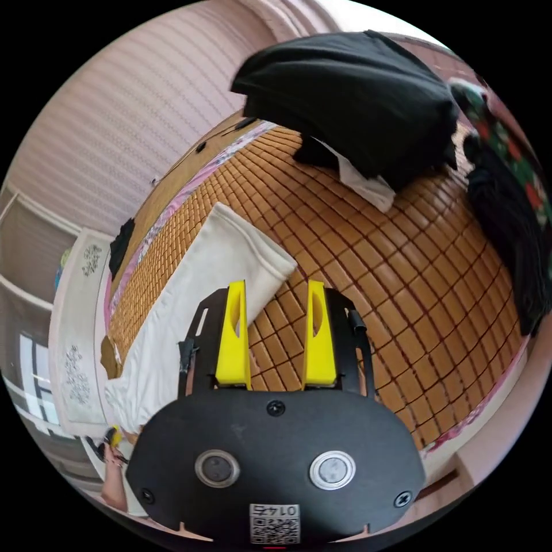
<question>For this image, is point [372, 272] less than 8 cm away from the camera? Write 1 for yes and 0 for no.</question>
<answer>0</answer>
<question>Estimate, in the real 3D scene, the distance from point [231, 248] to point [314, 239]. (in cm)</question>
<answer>Roughly 16.3 cm.</answer>
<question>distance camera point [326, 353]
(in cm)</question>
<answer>Roughly 6.7 cm.</answer>
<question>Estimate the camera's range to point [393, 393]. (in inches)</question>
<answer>Roughly 5.3 in.</answer>
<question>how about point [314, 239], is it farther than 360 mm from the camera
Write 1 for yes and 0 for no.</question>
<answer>0</answer>
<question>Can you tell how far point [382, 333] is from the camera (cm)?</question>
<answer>Roughly 16.6 cm.</answer>
